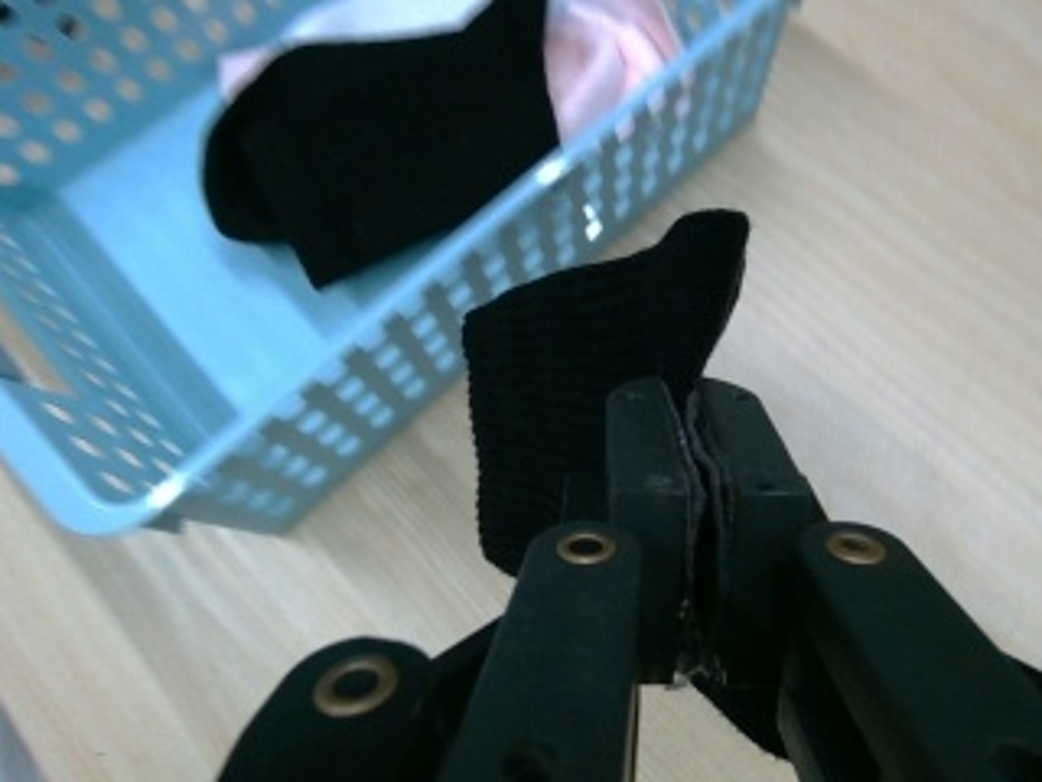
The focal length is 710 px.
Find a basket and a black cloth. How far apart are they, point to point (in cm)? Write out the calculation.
Basket: pixel (229, 382), depth ≈ 27.8 cm
Black cloth: pixel (379, 135), depth ≈ 27.6 cm
Offset across the image ≈ 11.4 cm
Depth offset = 27.8 - 27.6 = 0.2 cm
Total distance = sqrt(offset across the image^2 + depth offset^2) = sqrt(11.4^2 + 0.2^2) = 11.4 cm
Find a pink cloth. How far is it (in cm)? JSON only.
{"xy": [613, 40], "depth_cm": 30.5}
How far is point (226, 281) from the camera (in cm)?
29.2
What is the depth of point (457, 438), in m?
0.269
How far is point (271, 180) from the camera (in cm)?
26.3
